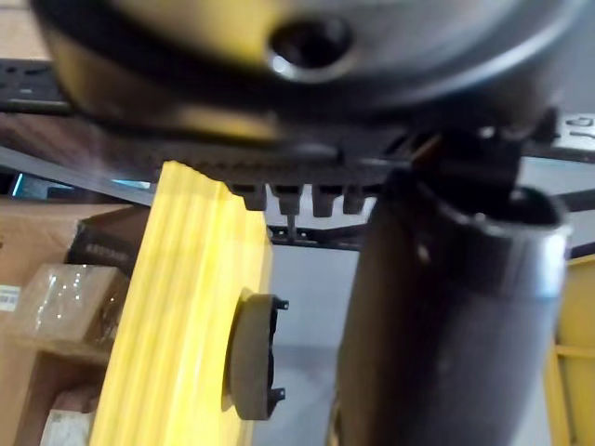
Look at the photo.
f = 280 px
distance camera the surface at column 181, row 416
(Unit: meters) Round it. Somewhere near 0.19 m.
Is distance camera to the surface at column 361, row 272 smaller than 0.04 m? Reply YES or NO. NO
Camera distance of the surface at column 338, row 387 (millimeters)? Maybe 71 mm.
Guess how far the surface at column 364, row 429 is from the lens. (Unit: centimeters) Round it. Its depth is about 6 cm.
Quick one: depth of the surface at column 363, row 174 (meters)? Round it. 0.07 m, roughly.
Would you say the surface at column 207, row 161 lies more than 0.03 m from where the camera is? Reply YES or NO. YES
